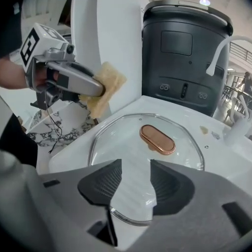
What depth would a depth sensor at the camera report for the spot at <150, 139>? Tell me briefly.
Depth: 5.0 inches.

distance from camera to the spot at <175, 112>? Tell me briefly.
10.6 inches from the camera.

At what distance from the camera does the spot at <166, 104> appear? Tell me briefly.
Depth: 11.9 inches.

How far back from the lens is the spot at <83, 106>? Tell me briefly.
19.3 inches or so.

